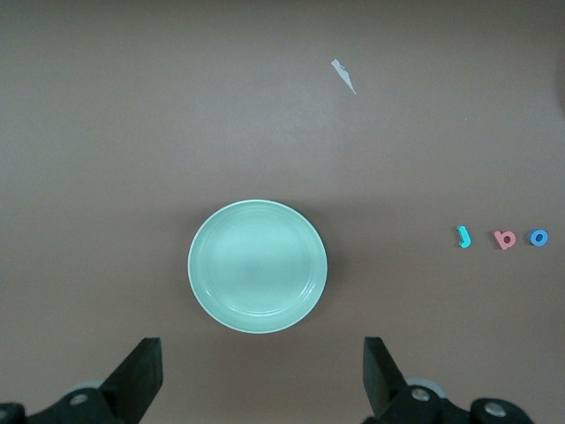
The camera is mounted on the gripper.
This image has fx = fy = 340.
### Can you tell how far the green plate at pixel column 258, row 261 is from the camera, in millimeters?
Roughly 505 millimeters.

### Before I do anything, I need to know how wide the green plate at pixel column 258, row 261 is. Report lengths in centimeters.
Close to 19.7 centimeters.

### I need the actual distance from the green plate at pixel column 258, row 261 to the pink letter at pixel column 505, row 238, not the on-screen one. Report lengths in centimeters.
36.8 centimeters or so.

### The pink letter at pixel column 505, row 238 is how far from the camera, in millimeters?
I'd estimate 503 millimeters.

